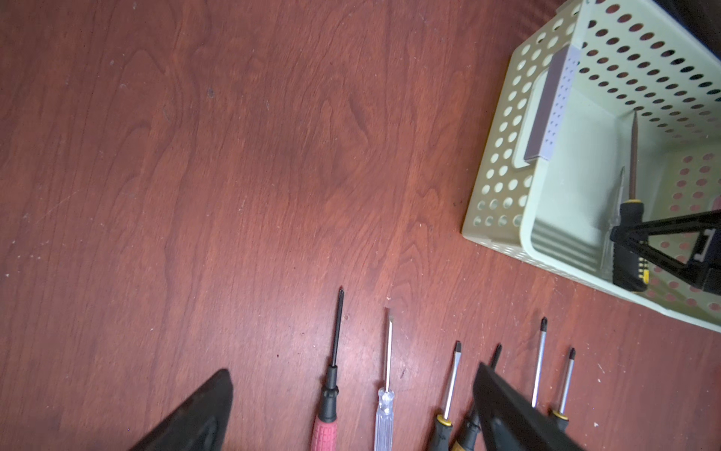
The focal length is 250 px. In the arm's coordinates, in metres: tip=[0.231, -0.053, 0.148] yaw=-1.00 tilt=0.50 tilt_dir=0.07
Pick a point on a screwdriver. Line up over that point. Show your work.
Screwdriver: pixel (324, 426)
Spot straight below the gripper: (317, 283)
Gap right in the image: about 0.004 m
Gap up in the image: about -0.114 m
Image right, in the arm's axes = (cos(yaw), sin(yaw)) = (cos(-1.00), sin(-1.00)) = (0.540, -0.841)
Image up, in the arm's axes = (-sin(yaw), cos(yaw)) = (0.841, 0.540)
Move = gap right * image right + gap up * image up = 0.004 * (0.540, -0.841) + (-0.114) * (0.841, 0.540) = (-0.094, -0.065) m
New position = tip + move = (0.231, -0.053) + (-0.094, -0.065) = (0.137, -0.118) m
Length of the move = sqrt((-0.094)^2 + (-0.065)^2) = 0.114 m
Already lined up (within 0.02 m)? 0.114 >= 0.02, so no
